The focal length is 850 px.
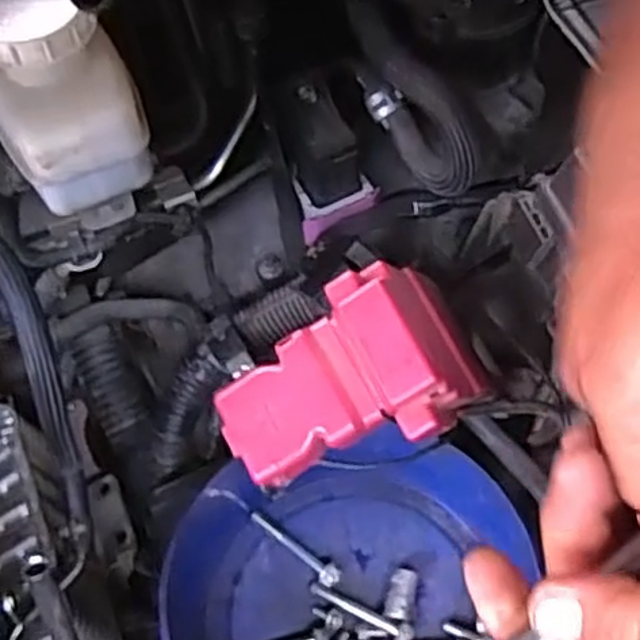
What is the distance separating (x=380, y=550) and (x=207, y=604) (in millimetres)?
110

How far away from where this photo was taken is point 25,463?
601 mm

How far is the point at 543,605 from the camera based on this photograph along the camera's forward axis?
0.229 meters

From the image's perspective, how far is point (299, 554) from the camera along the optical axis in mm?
520

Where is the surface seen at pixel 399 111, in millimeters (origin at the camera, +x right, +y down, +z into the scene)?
(51, -130, 540)

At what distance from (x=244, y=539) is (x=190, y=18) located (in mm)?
309

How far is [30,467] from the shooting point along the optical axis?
1.972 feet

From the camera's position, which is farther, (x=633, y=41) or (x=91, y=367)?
(x=91, y=367)

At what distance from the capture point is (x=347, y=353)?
378 mm

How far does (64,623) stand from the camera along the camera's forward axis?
16.67 inches

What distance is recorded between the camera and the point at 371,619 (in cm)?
49.5

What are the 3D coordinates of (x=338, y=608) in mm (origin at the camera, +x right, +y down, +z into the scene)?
(12, 175, 501)

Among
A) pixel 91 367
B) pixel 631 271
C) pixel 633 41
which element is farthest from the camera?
pixel 91 367

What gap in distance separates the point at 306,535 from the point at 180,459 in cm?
10.1

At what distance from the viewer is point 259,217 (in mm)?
676

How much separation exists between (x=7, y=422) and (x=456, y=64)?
39.4 centimetres

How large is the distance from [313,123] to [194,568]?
0.929 ft

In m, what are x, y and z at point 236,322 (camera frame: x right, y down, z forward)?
(-0.052, 0.003, 0.545)

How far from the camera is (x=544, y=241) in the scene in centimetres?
39.1

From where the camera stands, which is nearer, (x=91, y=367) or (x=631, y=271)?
(x=631, y=271)

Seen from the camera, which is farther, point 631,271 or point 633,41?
point 633,41

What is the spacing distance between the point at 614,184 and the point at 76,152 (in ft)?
0.824

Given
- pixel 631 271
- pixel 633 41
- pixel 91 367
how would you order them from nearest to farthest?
pixel 631 271
pixel 633 41
pixel 91 367
